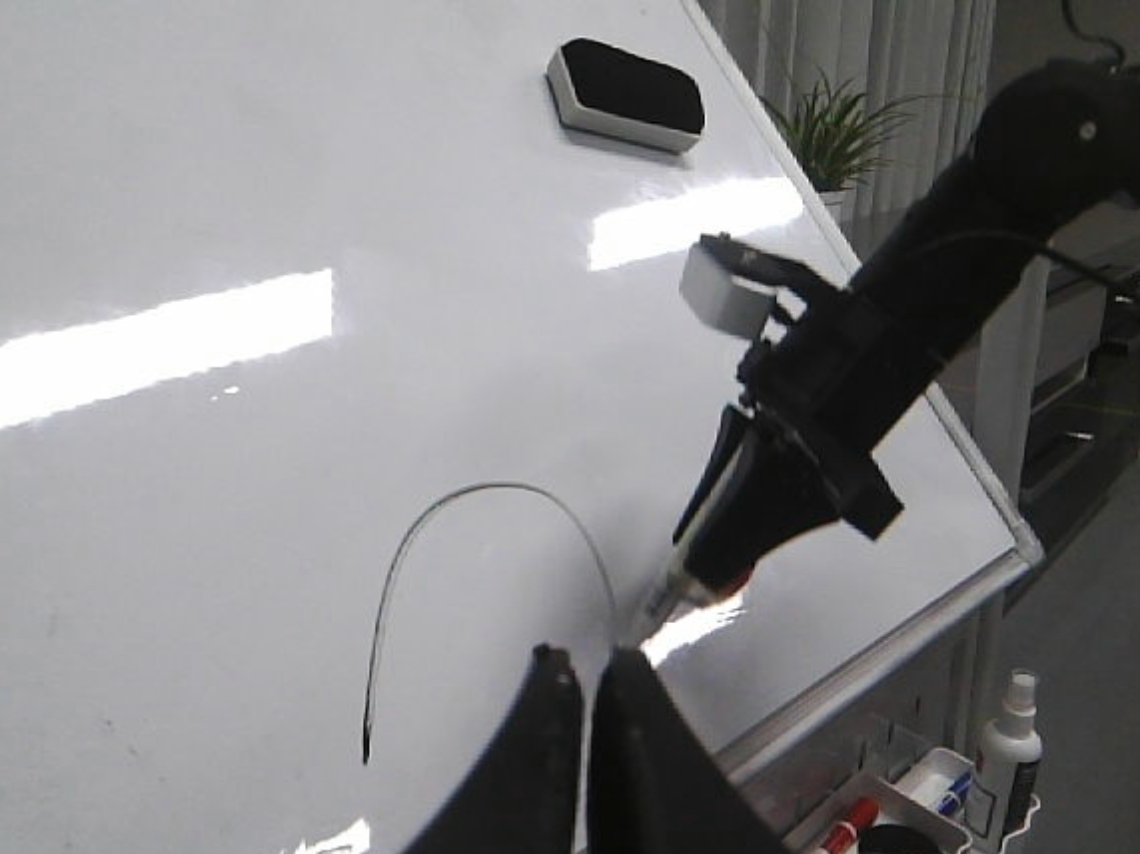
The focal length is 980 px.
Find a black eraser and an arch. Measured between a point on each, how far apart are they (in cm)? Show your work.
Black eraser: at (627, 90), depth ≈ 65.6 cm
Arch: at (494, 485), depth ≈ 48.6 cm
Difference in the image plane ≈ 26.5 cm
Depth difference = 65.6 - 48.6 = 17.0 cm
Straight-line distance = sqrt(difference in the image plane^2 + depth difference^2) = sqrt(26.5^2 + 17.0^2) = 31.5 cm
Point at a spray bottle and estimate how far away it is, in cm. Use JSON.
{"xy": [1007, 749], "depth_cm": 68.1}
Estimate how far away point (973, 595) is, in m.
0.646
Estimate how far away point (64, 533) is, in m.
0.372
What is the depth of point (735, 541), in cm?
45.7
